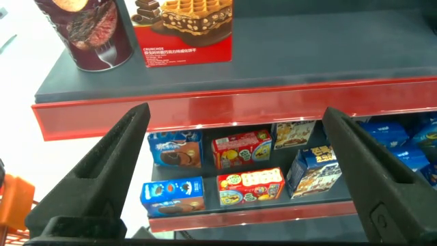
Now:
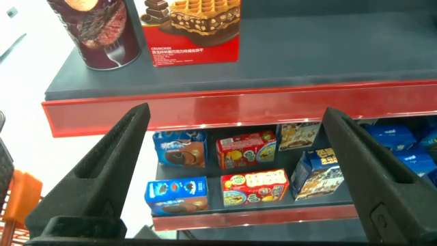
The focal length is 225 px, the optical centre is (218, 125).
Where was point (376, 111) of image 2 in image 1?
[369, 109]
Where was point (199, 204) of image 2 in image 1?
[195, 205]
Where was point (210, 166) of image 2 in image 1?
[206, 166]
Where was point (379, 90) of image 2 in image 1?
[371, 88]
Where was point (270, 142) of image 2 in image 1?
[265, 141]
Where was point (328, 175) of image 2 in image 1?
[323, 173]
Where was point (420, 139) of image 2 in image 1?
[412, 135]
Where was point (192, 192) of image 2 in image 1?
[188, 192]
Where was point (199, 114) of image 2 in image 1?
[193, 114]
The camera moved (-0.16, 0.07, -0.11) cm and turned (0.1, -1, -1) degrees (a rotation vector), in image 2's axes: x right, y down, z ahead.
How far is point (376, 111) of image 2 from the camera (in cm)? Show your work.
In image 1: (369, 109)
Lens distortion: small
Corrected for the turn = (369, 109) rotated by (-0.1, 1, 1) degrees = (375, 112)
Shift in x = 375 - 376 = -1 px, too small to triangulate
Depth by eye ~ 22.5 cm
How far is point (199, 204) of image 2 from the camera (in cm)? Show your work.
In image 1: (195, 205)
Lens distortion: small
Corrected for the turn = (195, 205) rotated by (-0.1, 1, 1) degrees = (198, 205)
Shift in x = 198 - 199 = -1 px, too small to triangulate
Depth by eye ~ 41.3 cm
